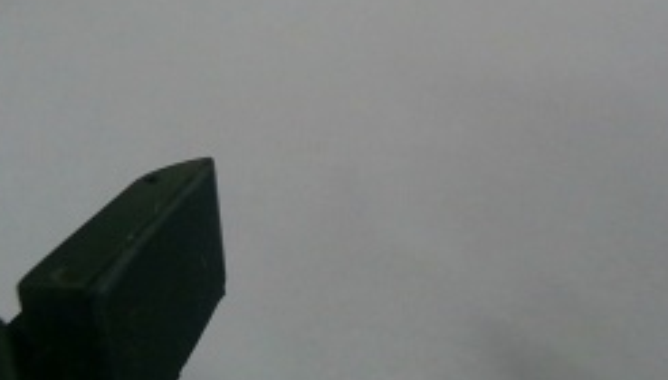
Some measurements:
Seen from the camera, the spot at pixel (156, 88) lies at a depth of 9.4 inches.
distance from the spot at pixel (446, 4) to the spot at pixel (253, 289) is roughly 5.1 inches
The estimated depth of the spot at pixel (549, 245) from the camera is 6.3 inches.
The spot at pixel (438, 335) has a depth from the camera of 6.1 inches.
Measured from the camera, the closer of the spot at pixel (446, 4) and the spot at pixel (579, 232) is the spot at pixel (579, 232).
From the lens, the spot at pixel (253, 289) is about 7.0 inches away.
